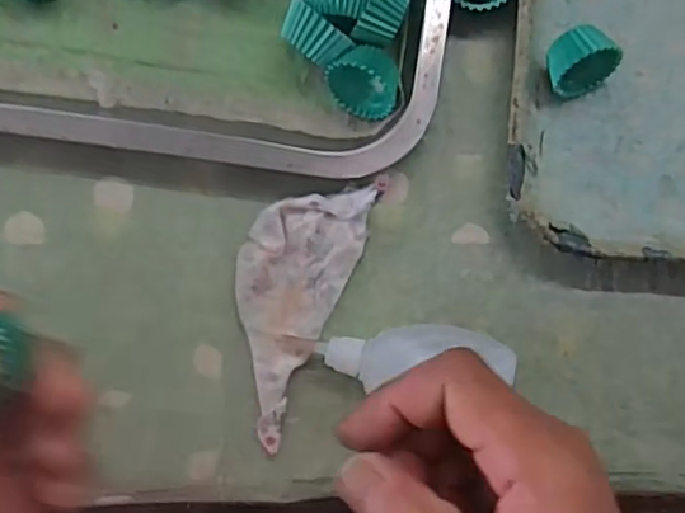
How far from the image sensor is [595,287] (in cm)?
32.2

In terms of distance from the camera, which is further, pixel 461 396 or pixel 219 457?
pixel 219 457

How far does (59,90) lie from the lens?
1.125ft

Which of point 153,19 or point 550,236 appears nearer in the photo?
point 550,236

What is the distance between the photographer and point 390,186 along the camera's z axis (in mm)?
331

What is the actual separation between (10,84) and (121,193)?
7.0 centimetres

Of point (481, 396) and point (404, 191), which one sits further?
point (404, 191)

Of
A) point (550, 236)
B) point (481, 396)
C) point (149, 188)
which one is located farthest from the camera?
point (149, 188)

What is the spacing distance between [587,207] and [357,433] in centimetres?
15.5

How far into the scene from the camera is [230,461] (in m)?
0.324

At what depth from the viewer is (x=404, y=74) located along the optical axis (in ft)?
1.059

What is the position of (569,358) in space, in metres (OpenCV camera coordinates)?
(0.105, 0.047, 0.321)

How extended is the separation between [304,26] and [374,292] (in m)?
0.121

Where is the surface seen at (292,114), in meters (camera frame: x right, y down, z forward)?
(-0.022, -0.065, 0.337)

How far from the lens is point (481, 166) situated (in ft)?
1.091

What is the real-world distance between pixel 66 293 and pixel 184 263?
0.054 m

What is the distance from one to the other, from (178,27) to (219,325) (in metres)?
0.139

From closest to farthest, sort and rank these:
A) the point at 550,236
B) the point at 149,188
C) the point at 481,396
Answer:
the point at 481,396, the point at 550,236, the point at 149,188

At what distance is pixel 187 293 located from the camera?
0.332 meters

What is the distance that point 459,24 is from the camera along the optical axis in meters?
0.335

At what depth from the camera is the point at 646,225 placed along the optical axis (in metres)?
0.315

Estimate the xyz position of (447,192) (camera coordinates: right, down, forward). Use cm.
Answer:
(5.0, -3.0, 33.1)

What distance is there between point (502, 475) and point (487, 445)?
0.033ft
